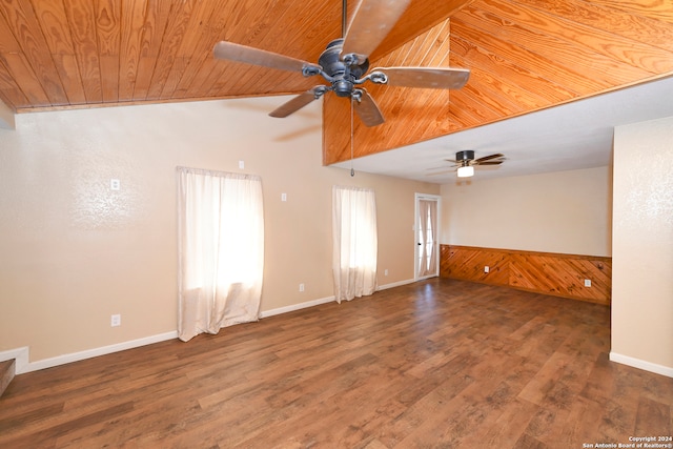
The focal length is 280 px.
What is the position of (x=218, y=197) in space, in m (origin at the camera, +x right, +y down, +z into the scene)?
(-1.54, -0.36, 3.59)

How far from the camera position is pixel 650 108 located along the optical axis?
233 centimetres

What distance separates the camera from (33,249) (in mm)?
2635

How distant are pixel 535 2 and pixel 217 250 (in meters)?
4.02

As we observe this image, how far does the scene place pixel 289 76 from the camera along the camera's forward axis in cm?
341

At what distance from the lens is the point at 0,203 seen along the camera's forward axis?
2.51 m

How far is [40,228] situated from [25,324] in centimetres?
91

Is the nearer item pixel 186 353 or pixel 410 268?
pixel 186 353

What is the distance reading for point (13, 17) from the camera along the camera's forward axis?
157 centimetres

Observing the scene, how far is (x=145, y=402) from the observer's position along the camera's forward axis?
219 cm

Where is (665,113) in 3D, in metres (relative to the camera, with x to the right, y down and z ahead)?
(2.90, -0.98, 2.43)

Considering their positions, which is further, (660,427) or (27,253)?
(27,253)

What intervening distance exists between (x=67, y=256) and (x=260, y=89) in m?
2.87

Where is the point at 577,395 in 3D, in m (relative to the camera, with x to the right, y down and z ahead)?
(1.97, 1.40, 2.25)

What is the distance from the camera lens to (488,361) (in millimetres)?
2805

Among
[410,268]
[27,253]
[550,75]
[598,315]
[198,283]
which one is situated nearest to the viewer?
[550,75]

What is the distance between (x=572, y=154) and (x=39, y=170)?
6354 mm

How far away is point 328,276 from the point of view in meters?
4.83

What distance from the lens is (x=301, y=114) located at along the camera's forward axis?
4406 mm

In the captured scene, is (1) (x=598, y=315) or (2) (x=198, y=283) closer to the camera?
(2) (x=198, y=283)

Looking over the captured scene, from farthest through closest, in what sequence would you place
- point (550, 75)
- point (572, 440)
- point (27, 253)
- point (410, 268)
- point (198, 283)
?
1. point (410, 268)
2. point (198, 283)
3. point (27, 253)
4. point (550, 75)
5. point (572, 440)

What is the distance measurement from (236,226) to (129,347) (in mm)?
1781

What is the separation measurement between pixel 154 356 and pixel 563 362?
4.22 metres
